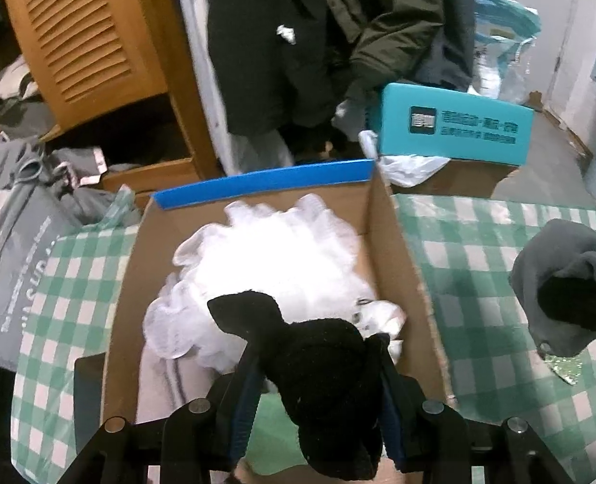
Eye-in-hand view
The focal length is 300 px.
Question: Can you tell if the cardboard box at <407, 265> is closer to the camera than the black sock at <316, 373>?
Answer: No

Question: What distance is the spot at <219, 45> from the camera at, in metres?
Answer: 0.430 m

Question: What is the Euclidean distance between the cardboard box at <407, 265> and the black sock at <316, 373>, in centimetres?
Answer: 12.8 cm

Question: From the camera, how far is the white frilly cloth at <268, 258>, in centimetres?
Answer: 19.3 cm

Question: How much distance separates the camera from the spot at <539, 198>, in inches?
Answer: 33.3 in

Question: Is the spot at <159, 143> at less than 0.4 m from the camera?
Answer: No

